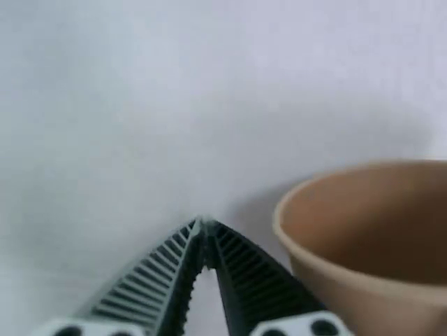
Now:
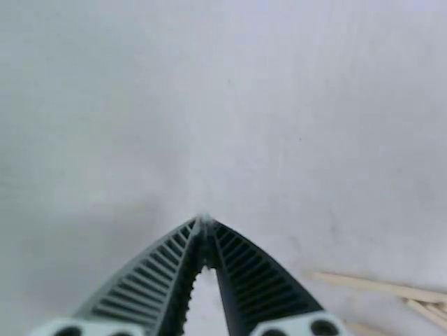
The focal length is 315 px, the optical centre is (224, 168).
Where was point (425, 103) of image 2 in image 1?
out of view
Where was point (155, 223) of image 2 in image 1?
hidden
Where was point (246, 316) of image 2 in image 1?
on the gripper
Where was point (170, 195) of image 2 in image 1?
hidden
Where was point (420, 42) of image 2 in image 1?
out of view
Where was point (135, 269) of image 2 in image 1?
on the gripper
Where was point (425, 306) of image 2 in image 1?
out of view
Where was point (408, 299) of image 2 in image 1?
out of view
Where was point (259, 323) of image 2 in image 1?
on the gripper
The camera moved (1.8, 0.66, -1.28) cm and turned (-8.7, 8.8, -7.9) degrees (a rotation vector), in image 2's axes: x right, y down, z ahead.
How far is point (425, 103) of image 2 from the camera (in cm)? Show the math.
Same point in image 1: out of view, so can't triangulate
Depth by eye ≈ 14.0 cm
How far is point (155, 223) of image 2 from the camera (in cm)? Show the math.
Same point in image 1: hidden, so can't triangulate
Depth by eye ≈ 16.1 cm
